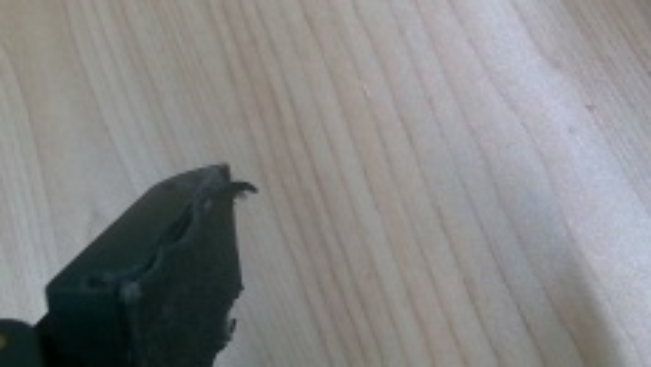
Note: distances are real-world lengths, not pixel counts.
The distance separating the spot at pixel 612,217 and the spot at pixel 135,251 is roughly 11.2 cm.
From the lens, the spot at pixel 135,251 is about 7.4 cm away.
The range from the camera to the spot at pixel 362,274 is 15.2 cm.
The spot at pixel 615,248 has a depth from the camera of 13.9 cm.
